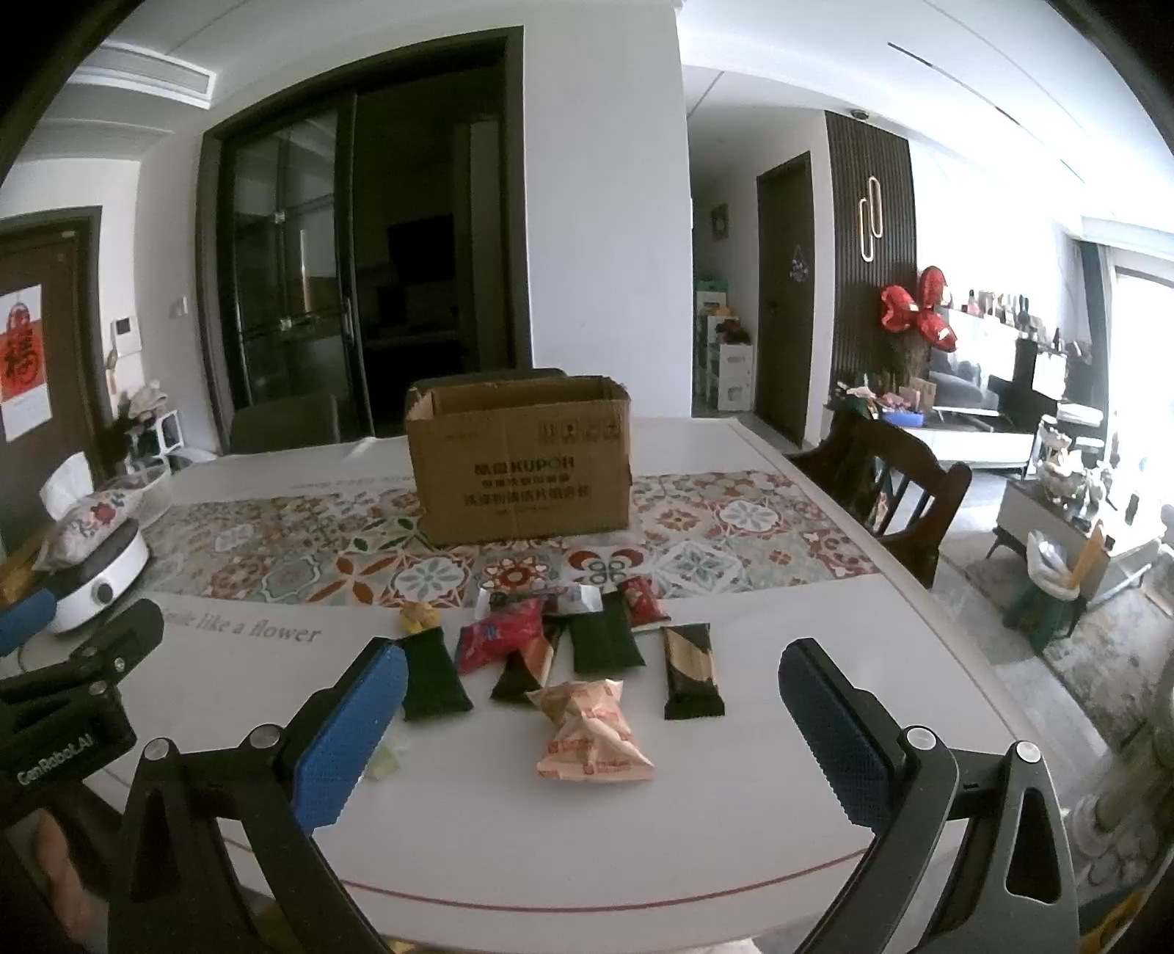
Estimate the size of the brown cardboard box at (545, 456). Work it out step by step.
Actual size ≈ 22.6 cm
Endpoints: (413, 468), (629, 449)
Size in pixels = sqrt((629 - 413)^2 + (468 - 449)^2) = 217 px
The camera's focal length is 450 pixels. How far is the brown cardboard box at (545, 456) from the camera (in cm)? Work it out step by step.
Depth = focal length * actual size / size in pixels = 450 * 22.6 / 217 = 46.9 cm
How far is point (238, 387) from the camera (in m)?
1.59
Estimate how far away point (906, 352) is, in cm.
219.7
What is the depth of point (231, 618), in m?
0.36
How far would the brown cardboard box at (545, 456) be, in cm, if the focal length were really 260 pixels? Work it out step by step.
Depth = focal length * actual size / size in pixels = 260 * 22.6 / 217 = 27.1 cm
